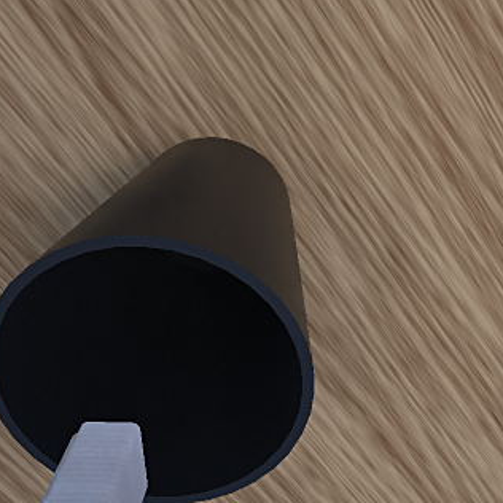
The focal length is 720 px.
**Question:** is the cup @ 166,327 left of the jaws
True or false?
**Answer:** true

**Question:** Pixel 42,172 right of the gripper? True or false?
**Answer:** false

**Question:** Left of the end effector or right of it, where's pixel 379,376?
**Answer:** right

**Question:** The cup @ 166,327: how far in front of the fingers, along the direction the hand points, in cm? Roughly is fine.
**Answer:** about 12 centimetres

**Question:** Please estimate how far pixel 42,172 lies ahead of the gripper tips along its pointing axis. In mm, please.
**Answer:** about 155 millimetres

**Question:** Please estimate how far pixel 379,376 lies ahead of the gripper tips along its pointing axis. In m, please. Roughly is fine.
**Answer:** about 0.16 metres

